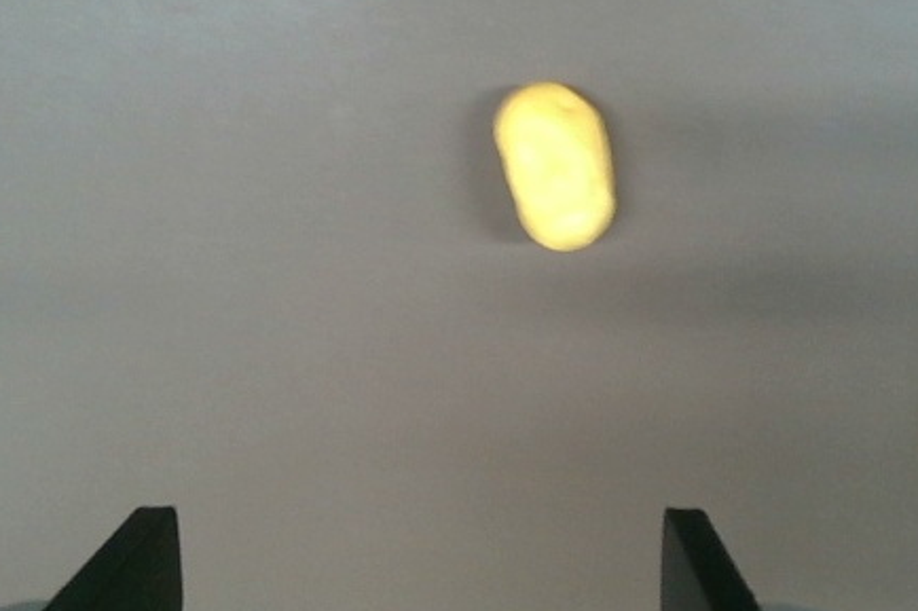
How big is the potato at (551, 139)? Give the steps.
Physical span ≈ 9.4 cm
Edge pixels: (535, 82), (583, 246)
Apparent span = √((583 − 535)² + (246 − 82)²) = 171 px
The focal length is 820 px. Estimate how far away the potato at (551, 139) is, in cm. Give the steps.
Depth = focal length × physical span ÷ apparent span = 820 × 9.4 ÷ 171 = 45.1 cm
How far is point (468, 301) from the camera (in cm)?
51.2
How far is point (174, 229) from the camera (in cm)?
51.0
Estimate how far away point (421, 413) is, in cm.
53.3
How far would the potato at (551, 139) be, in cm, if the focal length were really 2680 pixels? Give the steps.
Depth = focal length × physical span ÷ apparent span = 2680 × 9.4 ÷ 171 = 147.3 cm
